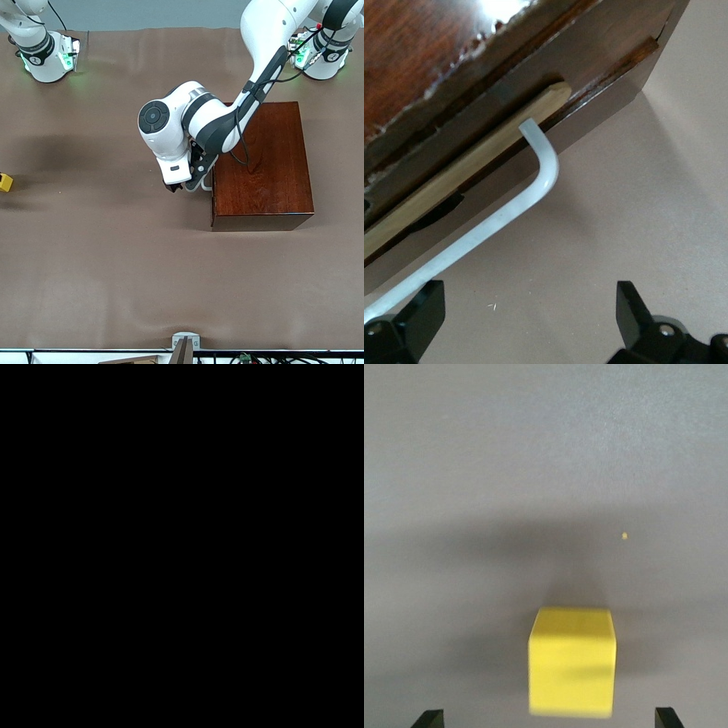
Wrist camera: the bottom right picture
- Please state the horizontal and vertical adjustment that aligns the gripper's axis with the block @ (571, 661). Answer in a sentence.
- Shift 0.010 meters to the right and 0.012 meters up.
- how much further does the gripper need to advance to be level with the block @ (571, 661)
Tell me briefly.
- 0.041 meters.
